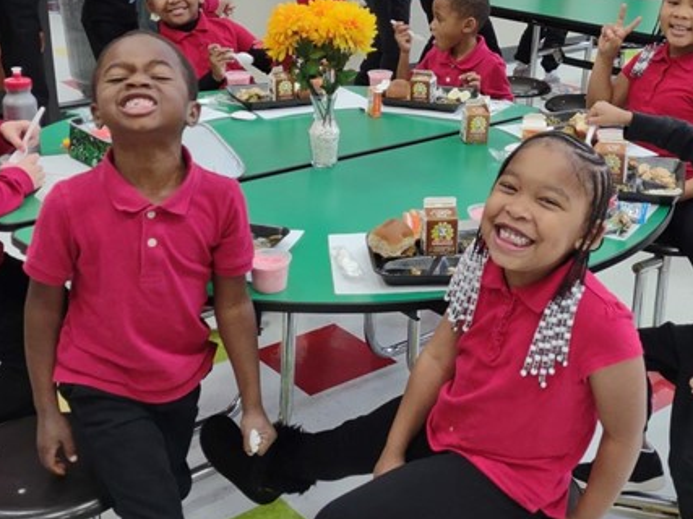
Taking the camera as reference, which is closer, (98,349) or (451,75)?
(98,349)

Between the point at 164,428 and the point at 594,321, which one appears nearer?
the point at 594,321

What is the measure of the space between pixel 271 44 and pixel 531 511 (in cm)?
134

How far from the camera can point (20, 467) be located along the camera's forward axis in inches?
65.8

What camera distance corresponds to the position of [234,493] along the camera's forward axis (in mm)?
2515

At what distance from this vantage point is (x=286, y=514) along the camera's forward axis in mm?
2433

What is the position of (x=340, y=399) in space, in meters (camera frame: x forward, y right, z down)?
(2.98, -0.02, 0.43)

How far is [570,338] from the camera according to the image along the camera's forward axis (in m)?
1.54

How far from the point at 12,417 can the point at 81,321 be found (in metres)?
0.56

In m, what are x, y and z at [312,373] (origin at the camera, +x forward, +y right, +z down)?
(3.11, -0.11, 0.37)

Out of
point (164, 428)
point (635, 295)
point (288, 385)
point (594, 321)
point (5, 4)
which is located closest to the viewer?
point (594, 321)

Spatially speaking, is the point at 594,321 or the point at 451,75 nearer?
the point at 594,321

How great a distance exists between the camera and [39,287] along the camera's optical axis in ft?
5.76

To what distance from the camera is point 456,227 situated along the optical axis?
6.50ft

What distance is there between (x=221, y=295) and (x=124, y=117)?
0.37 meters

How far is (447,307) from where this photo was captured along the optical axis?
5.94 feet

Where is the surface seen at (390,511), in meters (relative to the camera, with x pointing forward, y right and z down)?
(1.61, 0.07, 0.42)

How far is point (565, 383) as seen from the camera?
1567 millimetres

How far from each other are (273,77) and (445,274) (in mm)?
1516

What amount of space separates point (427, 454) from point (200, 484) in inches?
38.2

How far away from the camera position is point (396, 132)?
115 inches

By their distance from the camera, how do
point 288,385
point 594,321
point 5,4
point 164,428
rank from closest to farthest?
point 594,321, point 164,428, point 288,385, point 5,4

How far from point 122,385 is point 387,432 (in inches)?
20.2
